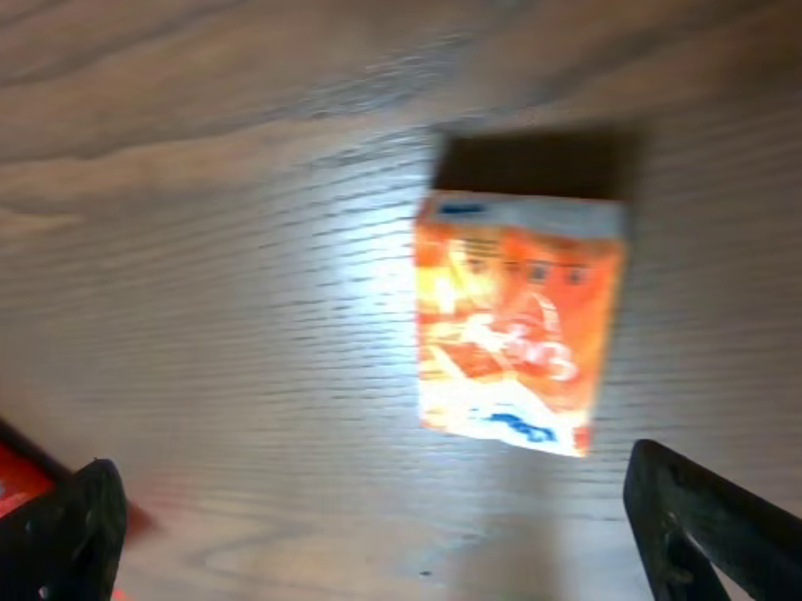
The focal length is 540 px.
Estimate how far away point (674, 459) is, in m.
0.085
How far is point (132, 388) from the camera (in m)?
0.241
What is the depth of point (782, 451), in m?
0.175
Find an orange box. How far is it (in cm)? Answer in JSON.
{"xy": [520, 256], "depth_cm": 13.1}
